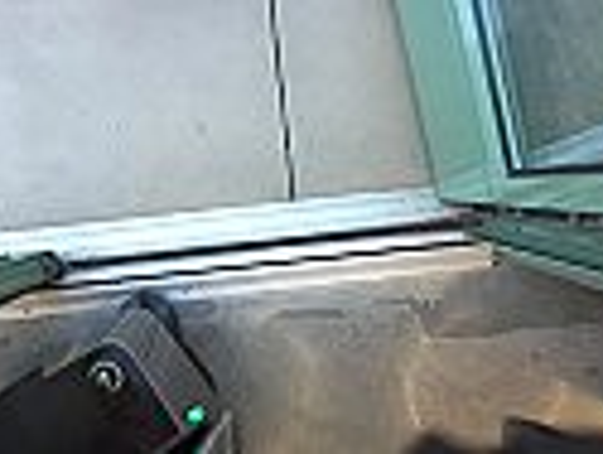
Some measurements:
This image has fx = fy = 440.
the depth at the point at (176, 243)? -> 104.0 cm
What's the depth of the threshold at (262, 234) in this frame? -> 103.8 cm
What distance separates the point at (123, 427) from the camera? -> 85.4 cm
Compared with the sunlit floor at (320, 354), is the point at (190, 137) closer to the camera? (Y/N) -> Y
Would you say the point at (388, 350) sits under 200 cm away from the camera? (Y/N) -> Y
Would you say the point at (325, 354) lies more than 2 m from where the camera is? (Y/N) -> N
